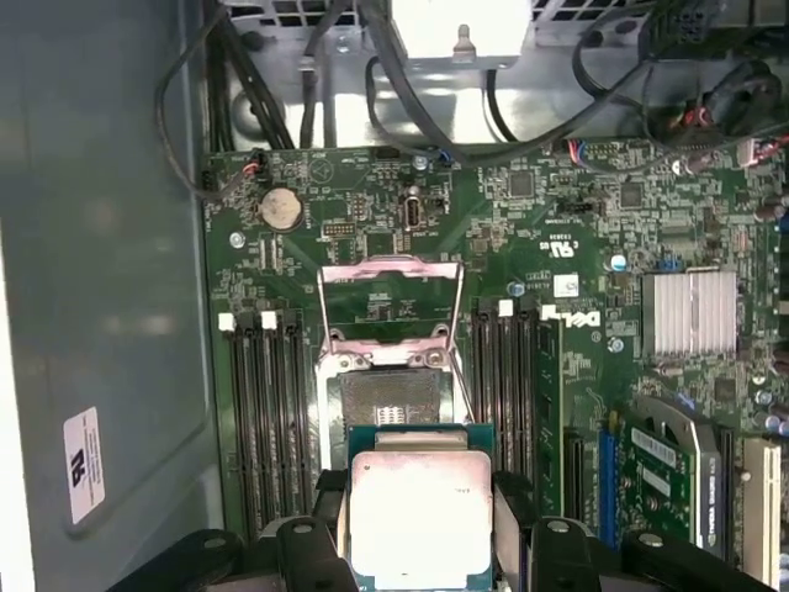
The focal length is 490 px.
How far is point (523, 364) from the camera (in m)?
0.255
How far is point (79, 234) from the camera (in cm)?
14.0
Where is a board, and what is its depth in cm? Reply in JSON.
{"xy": [555, 246], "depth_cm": 25.5}
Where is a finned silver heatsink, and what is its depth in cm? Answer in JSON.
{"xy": [698, 315], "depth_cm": 25.0}
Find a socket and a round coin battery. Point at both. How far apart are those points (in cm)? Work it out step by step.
Socket: at (391, 401), depth: about 25.4 cm
Round coin battery: at (279, 207), depth: about 24.3 cm
Difference in the image plane: about 11.3 cm
Depth difference = 25.4 - 24.3 = 1.1 cm
Straight-line distance = sqrt(difference in the image plane^2 + depth difference^2) = sqrt(11.3^2 + 1.1^2) = 11.4 cm
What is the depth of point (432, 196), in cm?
25.1
